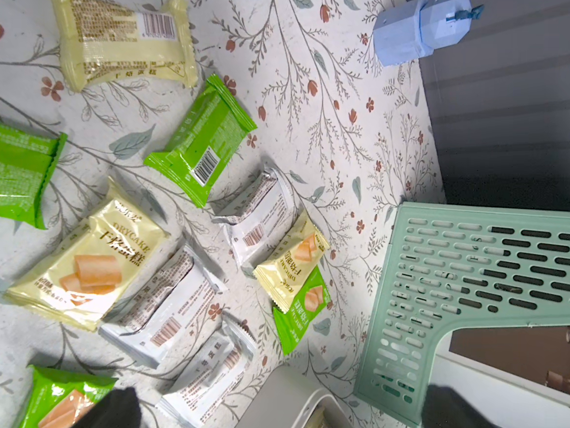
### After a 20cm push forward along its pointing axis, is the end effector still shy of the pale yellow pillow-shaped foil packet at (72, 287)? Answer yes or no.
no

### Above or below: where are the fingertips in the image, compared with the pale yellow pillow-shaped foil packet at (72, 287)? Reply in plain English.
The fingertips appear below the pale yellow pillow-shaped foil packet at (72, 287) in the image.

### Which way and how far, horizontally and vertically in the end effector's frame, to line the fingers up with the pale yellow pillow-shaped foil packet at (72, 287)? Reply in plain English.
It's 11.9cm left and 3.4cm down.

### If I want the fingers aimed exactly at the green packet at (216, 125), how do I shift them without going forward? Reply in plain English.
You'd go 4.6cm left and 3.2cm up.

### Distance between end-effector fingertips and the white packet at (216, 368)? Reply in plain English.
18.8cm from the fingertips.

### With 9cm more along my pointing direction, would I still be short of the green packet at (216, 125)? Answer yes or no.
yes

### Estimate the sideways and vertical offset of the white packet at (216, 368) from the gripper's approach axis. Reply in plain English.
It's 4.8cm left and 13.3cm down.

